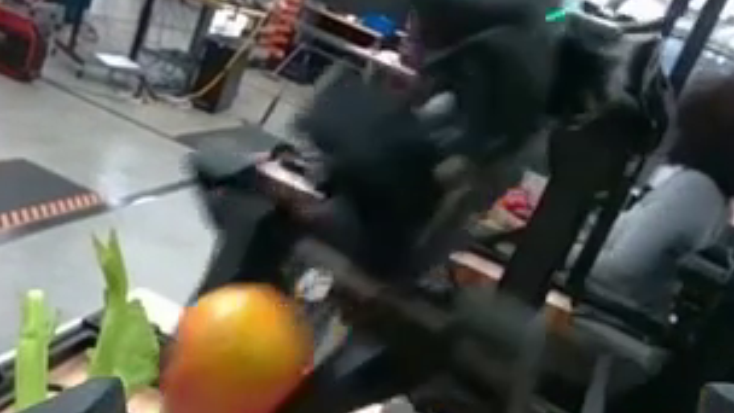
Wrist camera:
the spot at pixel (112, 114) distance from viewpoint ... 527.1 centimeters
camera depth of the spot at pixel (631, 51) ... 36.0 centimeters
measured depth of the spot at pixel (257, 361) ... 31.5 centimeters
